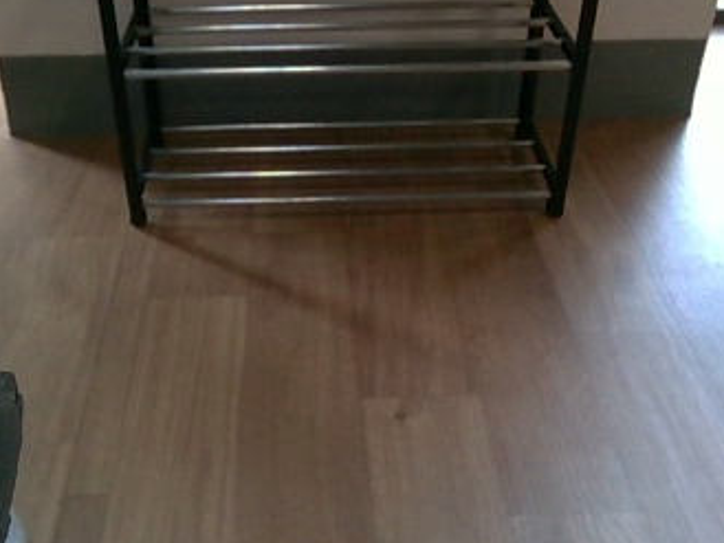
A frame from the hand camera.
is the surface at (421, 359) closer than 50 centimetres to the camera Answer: No.
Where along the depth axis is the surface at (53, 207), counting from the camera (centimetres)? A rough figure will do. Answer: Approximately 103 centimetres.
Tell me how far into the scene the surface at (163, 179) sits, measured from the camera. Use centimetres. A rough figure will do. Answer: Approximately 105 centimetres.
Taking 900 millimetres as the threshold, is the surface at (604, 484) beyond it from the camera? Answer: No.
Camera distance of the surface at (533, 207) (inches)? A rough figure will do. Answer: Approximately 42 inches.
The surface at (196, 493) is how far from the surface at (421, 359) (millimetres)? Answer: Approximately 248 millimetres.
